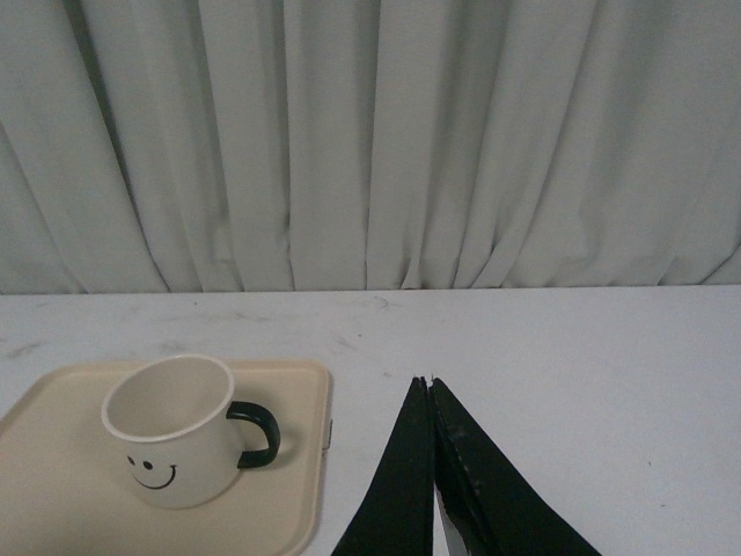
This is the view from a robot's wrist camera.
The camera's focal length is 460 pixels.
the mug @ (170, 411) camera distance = 41 cm
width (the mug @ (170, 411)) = 9 cm
